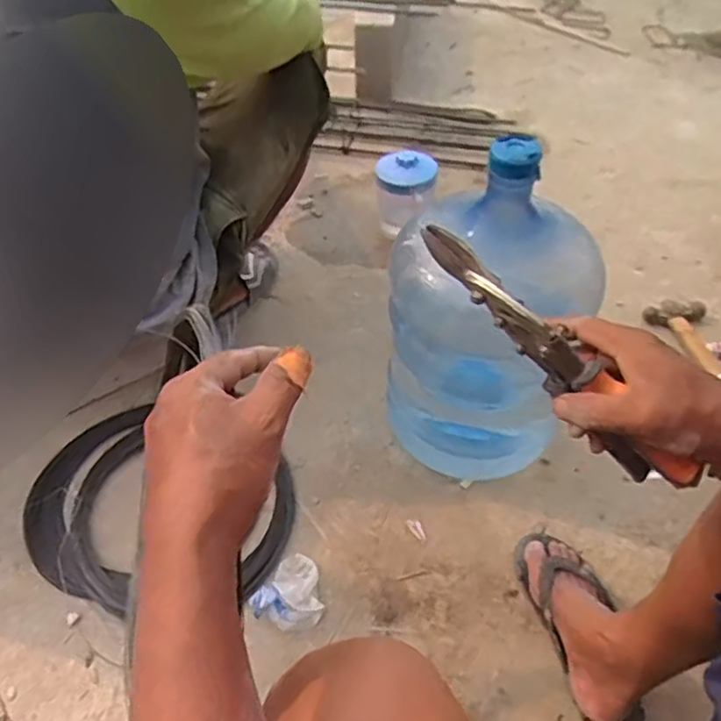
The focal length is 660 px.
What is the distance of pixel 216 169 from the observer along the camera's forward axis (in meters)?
1.012

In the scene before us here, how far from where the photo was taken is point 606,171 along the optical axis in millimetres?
1595

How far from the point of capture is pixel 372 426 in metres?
1.102

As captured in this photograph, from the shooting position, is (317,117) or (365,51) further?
(365,51)

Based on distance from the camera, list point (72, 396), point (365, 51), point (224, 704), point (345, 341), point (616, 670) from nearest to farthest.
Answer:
point (224, 704), point (616, 670), point (72, 396), point (345, 341), point (365, 51)

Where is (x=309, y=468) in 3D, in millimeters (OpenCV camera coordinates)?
(-82, 172, 1057)

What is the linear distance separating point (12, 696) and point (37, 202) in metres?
0.658

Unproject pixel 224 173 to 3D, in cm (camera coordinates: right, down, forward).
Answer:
(-20.9, -28.7, 101.7)

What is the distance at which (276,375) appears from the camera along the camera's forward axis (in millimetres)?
350

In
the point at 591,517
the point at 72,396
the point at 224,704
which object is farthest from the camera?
the point at 72,396

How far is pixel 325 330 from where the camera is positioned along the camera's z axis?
1286 millimetres

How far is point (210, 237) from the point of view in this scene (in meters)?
0.986

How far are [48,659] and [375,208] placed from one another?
3.500 feet

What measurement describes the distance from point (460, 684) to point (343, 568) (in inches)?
8.53

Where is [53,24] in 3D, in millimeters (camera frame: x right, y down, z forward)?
(-379, -415, 819)

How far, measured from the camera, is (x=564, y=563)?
888mm

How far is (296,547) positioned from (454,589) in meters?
0.235

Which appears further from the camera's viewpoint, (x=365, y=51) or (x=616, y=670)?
(x=365, y=51)

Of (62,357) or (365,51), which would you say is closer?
(62,357)

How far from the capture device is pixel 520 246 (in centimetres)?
83.0

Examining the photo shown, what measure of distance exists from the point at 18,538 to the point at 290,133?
0.743m

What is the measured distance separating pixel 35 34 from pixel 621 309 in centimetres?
104.6

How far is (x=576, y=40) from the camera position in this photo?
2184 millimetres
